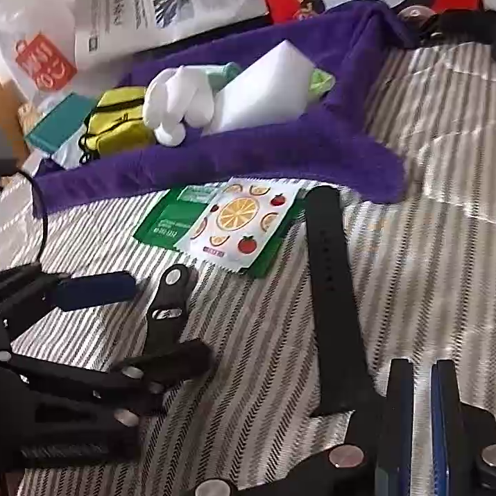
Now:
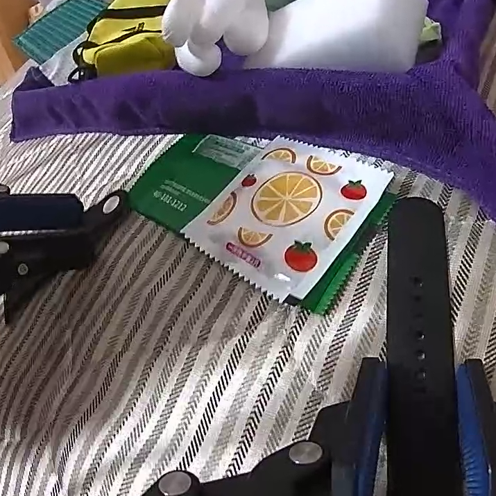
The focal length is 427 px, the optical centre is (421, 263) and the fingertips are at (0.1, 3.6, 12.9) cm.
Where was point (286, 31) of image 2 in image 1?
[224, 106]
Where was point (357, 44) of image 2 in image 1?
[265, 107]
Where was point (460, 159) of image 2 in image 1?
[343, 167]
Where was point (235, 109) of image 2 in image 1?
[199, 165]
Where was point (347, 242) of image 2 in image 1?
[275, 231]
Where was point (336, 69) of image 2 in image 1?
[256, 125]
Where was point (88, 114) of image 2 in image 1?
[98, 187]
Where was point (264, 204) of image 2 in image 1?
[224, 220]
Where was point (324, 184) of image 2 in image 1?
[260, 200]
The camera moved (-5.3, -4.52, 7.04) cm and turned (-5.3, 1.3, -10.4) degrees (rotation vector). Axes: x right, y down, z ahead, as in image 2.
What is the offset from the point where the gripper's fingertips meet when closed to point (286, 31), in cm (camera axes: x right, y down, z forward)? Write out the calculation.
Same point in image 1: (224, 106)
Lens distortion: too large to triangulate
Depth by eye ≈ 16.2 cm
Right of the camera ≈ -6.0 cm
Down from the camera ≈ -10.3 cm
Offset = (right, down, depth) - fingertips = (-6.0, -10.3, 16.2) - (0.1, 3.6, 12.9) = (-6.1, -13.9, 3.3) cm
If I closed now, would that point be between the fingertips? no
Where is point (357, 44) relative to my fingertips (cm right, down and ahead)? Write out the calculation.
Same point in image 1: (265, 107)
Lens distortion: too large to triangulate
Depth by eye ≈ 14.3 cm
Right of the camera ≈ -2.4 cm
Down from the camera ≈ -8.2 cm
Offset = (right, down, depth) - fingertips = (-2.4, -8.2, 14.3) - (0.1, 3.6, 12.9) = (-2.5, -11.8, 1.4) cm
If I closed now, would that point be between the fingertips? no
